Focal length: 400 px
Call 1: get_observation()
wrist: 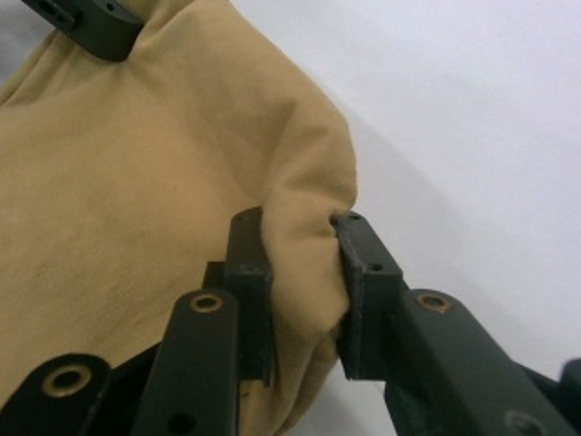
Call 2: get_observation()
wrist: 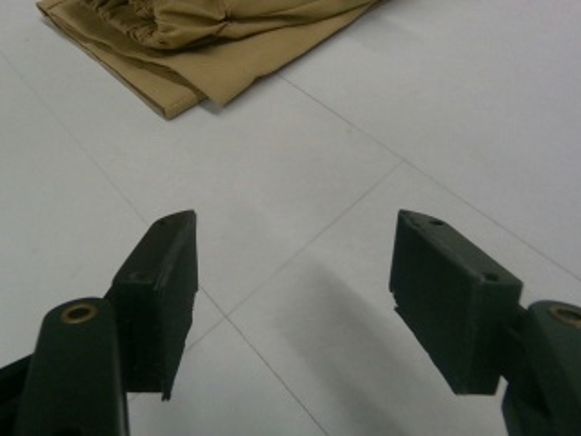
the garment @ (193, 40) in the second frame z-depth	19.4 cm.
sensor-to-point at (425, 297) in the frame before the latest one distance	7.4 cm.
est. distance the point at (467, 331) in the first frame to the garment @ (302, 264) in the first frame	3.2 cm.
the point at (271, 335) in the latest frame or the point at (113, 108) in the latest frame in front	The point at (271, 335) in the latest frame.
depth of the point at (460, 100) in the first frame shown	17.3 cm.
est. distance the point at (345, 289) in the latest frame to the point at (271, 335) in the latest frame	3.0 cm.
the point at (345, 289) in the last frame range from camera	13.8 cm.
